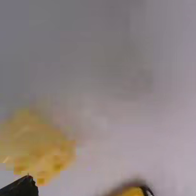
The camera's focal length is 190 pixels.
Measured at the fingertips, my distance to the blurred yellow block at pixel (35, 148) is 6.7 cm.
